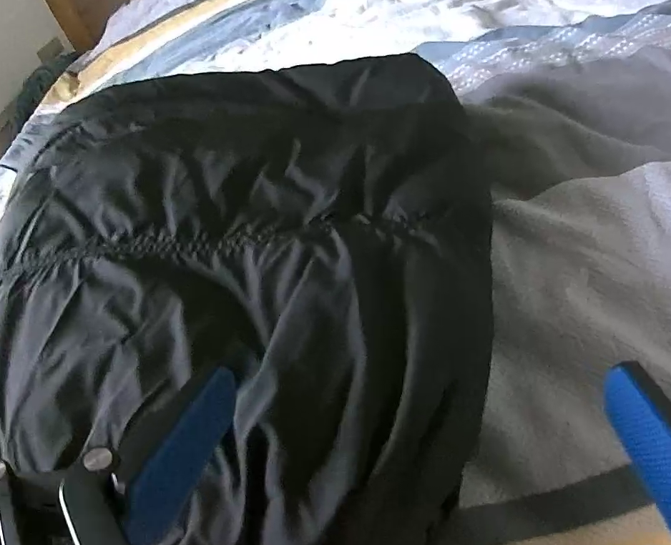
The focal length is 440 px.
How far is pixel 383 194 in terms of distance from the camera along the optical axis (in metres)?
0.201

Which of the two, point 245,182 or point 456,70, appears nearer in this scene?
point 245,182

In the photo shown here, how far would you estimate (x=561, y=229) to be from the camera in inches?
9.47

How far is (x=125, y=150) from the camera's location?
0.810 feet

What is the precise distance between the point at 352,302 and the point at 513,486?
12.3cm

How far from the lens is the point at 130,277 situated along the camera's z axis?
0.193 meters

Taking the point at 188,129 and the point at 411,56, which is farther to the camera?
the point at 411,56

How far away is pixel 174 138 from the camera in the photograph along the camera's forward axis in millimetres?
248

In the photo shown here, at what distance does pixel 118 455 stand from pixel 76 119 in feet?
1.041

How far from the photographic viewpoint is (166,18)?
3.685ft

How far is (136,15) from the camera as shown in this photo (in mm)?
1181

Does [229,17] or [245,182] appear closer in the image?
[245,182]

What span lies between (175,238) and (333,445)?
0.414 feet

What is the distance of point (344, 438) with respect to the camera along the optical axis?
0.422ft

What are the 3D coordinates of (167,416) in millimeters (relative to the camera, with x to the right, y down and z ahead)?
(-38, 32, 89)

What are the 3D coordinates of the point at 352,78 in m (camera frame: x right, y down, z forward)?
(0.008, -0.131, 0.280)

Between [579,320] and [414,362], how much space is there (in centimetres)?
12.2

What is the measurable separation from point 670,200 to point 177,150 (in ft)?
1.011

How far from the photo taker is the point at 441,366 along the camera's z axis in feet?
0.480

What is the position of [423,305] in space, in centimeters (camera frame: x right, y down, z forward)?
(3.2, 1.2, 15.9)

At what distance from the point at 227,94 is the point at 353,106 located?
9.4 centimetres

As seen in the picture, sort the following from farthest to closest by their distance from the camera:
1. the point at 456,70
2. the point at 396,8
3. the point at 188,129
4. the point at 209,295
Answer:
the point at 396,8, the point at 456,70, the point at 188,129, the point at 209,295

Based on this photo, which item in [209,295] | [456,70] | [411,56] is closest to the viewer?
[209,295]
